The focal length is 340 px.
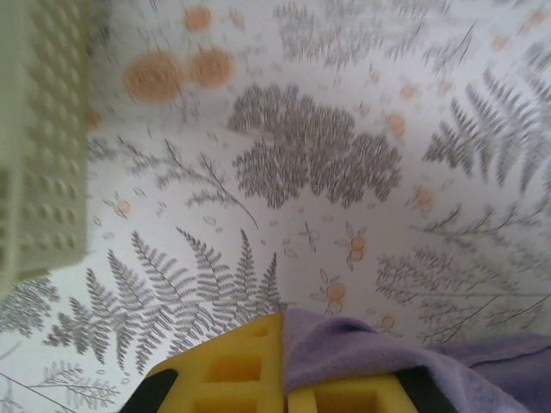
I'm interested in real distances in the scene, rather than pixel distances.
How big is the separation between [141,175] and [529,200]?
28.5 centimetres

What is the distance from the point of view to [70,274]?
219 millimetres

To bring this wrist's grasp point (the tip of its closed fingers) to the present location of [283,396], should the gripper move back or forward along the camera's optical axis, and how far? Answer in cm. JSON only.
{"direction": "back", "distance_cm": 3.4}

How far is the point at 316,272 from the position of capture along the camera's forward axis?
0.233 meters

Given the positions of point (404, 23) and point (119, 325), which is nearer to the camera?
point (119, 325)

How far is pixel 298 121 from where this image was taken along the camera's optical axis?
9.54 inches

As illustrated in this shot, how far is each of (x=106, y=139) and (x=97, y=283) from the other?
0.098m

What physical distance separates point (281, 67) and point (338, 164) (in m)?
0.083

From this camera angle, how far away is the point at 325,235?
0.774 feet

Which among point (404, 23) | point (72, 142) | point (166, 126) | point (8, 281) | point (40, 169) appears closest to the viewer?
point (8, 281)

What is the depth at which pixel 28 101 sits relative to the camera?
15.2 cm

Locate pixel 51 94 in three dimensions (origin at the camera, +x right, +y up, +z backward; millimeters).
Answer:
(-120, 60, -176)

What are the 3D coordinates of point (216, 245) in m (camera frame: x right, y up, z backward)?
(-0.042, -0.026, -0.229)

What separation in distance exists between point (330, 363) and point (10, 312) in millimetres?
239

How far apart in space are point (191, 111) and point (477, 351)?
26.2 centimetres

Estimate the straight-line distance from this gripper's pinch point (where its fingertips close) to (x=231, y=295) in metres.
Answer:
0.139

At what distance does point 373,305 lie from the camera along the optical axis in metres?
0.234

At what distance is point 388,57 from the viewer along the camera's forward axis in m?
0.253

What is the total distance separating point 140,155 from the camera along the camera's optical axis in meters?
0.231

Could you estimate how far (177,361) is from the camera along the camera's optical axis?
0.067 metres

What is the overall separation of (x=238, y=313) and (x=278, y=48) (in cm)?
19.2

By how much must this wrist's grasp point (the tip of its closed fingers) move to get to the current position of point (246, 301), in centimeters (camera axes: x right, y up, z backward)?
(-2.3, -3.0, -13.3)

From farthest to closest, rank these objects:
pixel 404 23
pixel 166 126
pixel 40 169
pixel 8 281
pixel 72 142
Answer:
pixel 404 23 > pixel 166 126 > pixel 72 142 > pixel 40 169 > pixel 8 281

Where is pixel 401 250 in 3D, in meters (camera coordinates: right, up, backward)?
(0.088, -0.031, -0.239)

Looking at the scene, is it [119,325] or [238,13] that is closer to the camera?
[119,325]

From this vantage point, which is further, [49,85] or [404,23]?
[404,23]

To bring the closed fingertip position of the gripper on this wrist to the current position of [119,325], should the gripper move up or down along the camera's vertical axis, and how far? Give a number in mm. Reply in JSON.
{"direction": "down", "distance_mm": 44}
